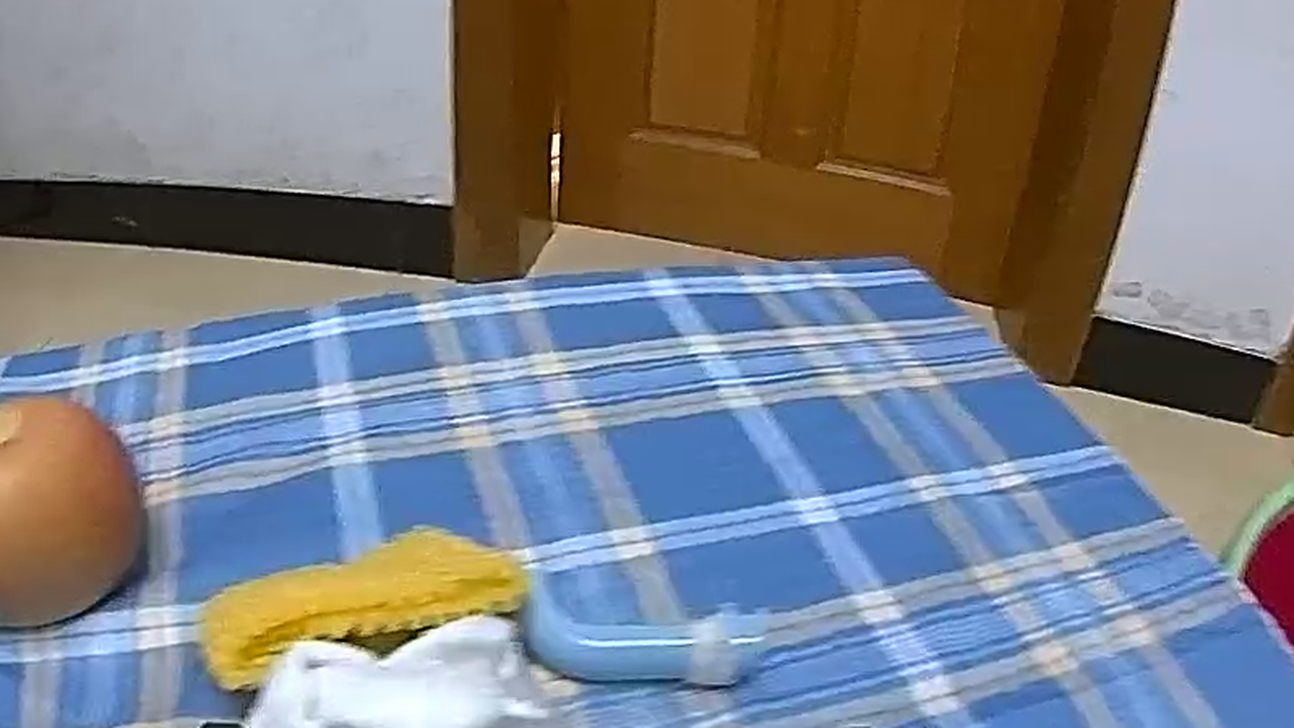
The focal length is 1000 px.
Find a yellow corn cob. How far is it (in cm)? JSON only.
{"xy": [370, 612], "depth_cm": 24.2}
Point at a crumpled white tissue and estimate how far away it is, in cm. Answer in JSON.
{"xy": [386, 725], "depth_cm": 19.6}
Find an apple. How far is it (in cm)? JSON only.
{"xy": [29, 514], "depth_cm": 24.5}
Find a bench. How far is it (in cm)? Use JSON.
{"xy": [889, 449], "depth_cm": 35.6}
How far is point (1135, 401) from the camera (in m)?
1.36
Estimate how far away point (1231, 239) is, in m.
1.17
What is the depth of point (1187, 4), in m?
0.99
